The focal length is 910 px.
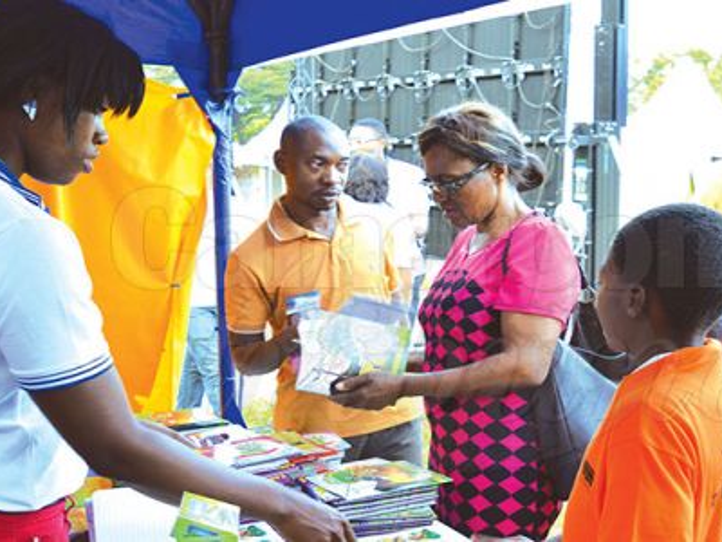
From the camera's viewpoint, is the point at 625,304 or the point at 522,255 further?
the point at 522,255

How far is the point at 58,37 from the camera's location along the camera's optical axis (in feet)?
3.95

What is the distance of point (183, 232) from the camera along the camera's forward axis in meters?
3.66

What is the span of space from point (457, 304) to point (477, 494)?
457 millimetres

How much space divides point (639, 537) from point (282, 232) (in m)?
1.66

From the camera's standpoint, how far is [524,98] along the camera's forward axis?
22.2ft

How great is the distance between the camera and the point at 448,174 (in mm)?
2199

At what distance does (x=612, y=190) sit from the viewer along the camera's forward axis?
237 inches

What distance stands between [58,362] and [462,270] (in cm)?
126

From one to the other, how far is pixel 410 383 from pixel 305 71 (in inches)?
281

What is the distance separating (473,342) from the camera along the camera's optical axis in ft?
7.04

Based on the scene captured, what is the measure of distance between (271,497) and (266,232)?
57.1 inches

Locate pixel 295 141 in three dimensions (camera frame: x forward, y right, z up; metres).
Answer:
(2.71, -0.19, 0.38)

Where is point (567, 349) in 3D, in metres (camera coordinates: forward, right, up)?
(2.15, 0.50, -0.19)

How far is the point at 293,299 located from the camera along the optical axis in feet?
8.42

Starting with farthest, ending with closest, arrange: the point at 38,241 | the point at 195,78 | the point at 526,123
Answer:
the point at 526,123, the point at 195,78, the point at 38,241

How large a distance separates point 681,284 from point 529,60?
5685 mm

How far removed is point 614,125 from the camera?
18.5ft

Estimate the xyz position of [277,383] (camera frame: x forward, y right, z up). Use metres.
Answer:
(2.70, -0.25, -0.33)

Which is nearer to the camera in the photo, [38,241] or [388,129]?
[38,241]

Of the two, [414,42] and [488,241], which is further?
[414,42]

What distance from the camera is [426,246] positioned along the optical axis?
4.38m

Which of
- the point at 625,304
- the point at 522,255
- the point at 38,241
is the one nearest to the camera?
the point at 38,241
